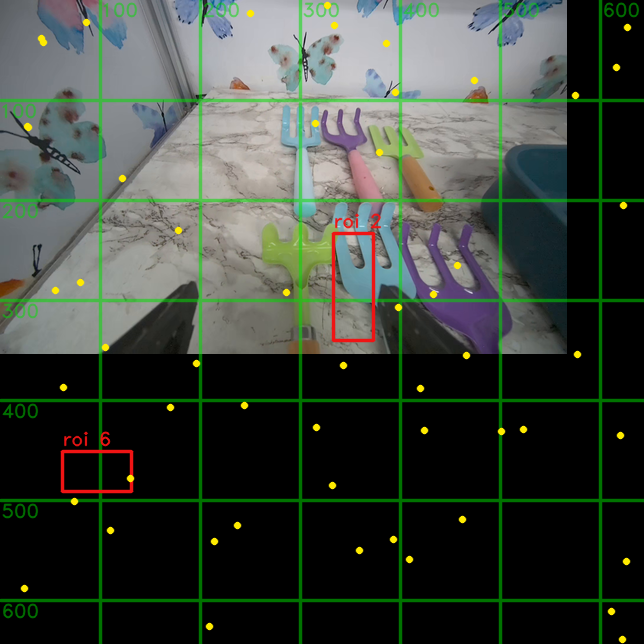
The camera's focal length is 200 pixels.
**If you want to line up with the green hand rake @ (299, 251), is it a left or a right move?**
right

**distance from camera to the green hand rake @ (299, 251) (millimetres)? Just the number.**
192

